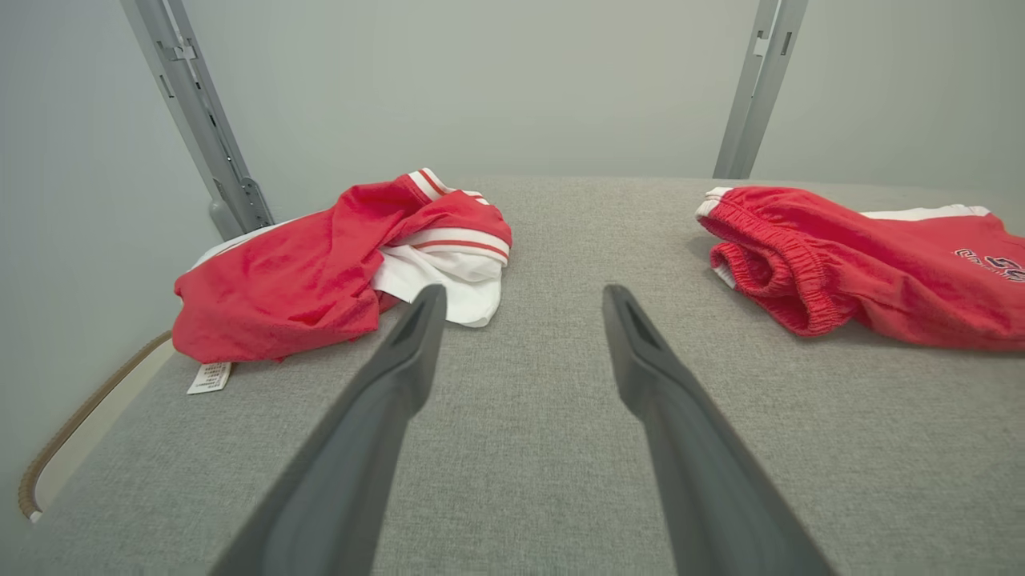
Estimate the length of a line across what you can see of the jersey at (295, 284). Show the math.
True size: about 22.9 cm
Endpoints: (180, 311), (511, 234)
Size in pixels = sqrt((511 - 180)^2 + (311 - 234)^2) = 340 px
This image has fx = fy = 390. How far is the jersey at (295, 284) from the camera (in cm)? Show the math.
Distance = focal length * true size / size in pixels = 390 * 22.9 / 340 = 26.3 cm
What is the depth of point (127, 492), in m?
0.20
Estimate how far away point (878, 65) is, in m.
0.63
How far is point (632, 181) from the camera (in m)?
0.47
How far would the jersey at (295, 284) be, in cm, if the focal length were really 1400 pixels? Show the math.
Distance = focal length * true size / size in pixels = 1400 * 22.9 / 340 = 94.3 cm
